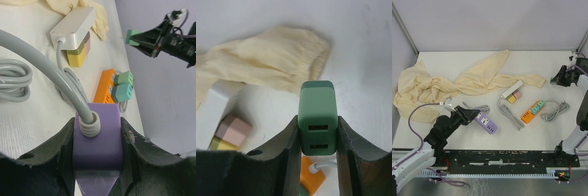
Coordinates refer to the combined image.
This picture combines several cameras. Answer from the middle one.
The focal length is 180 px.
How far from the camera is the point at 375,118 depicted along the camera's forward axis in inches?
7.65

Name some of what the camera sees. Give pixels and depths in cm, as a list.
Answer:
- white power strip (214,108): 28.7 cm
- yellow plug (222,143): 33.0 cm
- pink plug (233,128): 30.6 cm
- orange power strip (310,175): 24.6 cm
- cream cloth (259,61): 23.6 cm
- green plug (317,102): 12.0 cm

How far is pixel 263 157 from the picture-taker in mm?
68

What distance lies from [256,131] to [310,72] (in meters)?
0.168

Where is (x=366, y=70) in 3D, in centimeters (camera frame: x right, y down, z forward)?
(8.2, -3.1, 18.8)

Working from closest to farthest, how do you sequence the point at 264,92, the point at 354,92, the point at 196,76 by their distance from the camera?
the point at 354,92 < the point at 264,92 < the point at 196,76

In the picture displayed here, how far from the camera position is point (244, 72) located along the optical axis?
0.246 metres

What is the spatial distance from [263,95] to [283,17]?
0.121 m

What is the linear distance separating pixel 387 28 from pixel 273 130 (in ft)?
0.726

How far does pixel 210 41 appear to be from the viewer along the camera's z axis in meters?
0.336

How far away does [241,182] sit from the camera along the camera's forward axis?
0.040m

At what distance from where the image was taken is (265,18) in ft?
0.832

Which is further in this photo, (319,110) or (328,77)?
(328,77)

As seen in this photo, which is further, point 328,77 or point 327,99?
point 328,77

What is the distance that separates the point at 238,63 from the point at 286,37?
79mm

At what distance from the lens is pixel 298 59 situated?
8.06 inches

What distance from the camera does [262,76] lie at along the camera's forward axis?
0.781 ft

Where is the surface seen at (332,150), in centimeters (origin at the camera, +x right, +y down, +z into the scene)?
(2.8, 3.7, 12.2)
